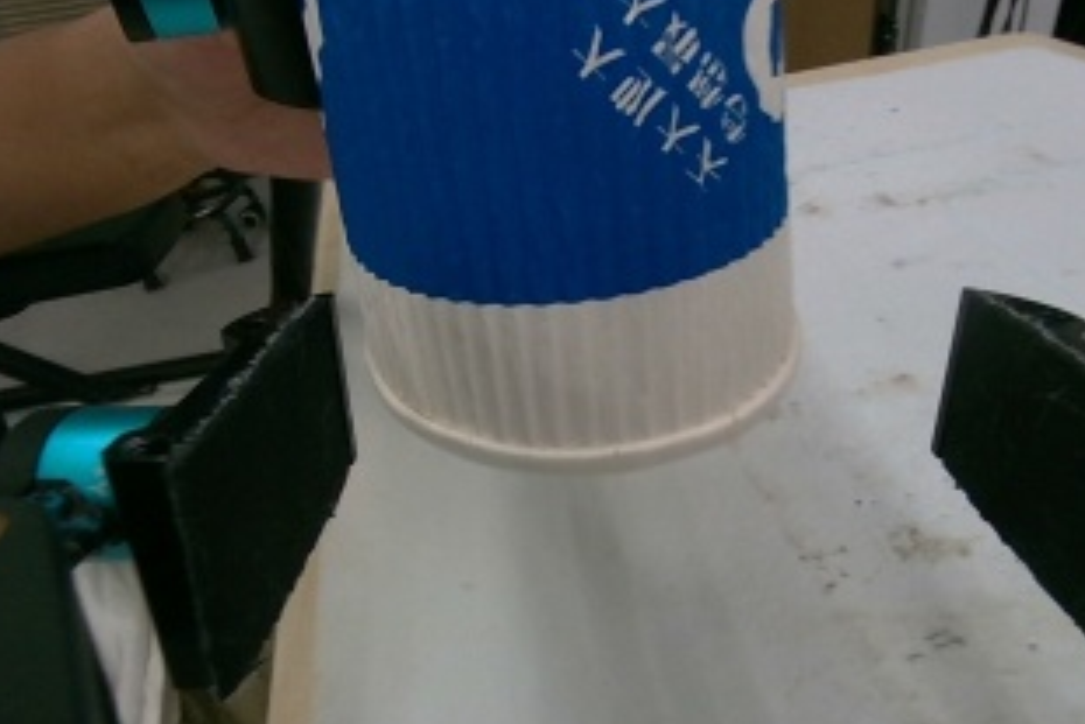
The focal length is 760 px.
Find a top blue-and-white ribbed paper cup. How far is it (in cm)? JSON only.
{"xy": [554, 96], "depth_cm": 8.3}
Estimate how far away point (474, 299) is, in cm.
9.4
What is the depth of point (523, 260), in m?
0.091
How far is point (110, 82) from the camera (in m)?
0.250
